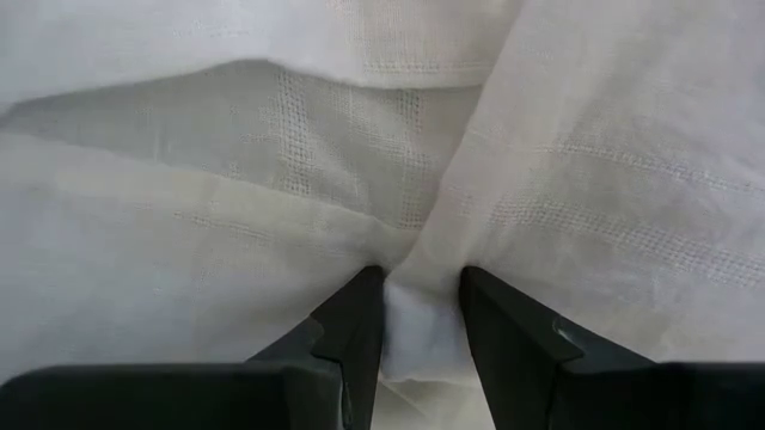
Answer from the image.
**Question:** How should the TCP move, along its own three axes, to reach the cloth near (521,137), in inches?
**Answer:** right 0.9, up 1.6, forward 0.1

